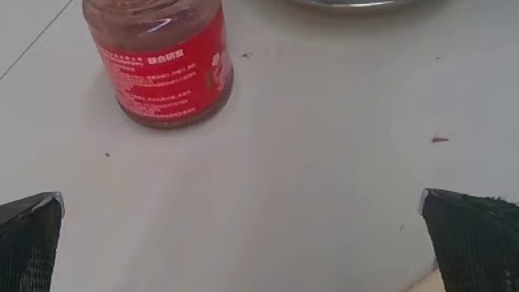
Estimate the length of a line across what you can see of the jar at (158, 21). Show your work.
Physical span ≈ 5.4 cm
Endpoints: (93, 40), (222, 4)
Apparent span = √((222 − 93)² + (40 − 4)²) = 134 px
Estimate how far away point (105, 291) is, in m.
0.205
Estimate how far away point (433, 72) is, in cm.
24.3
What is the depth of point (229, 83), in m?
0.246
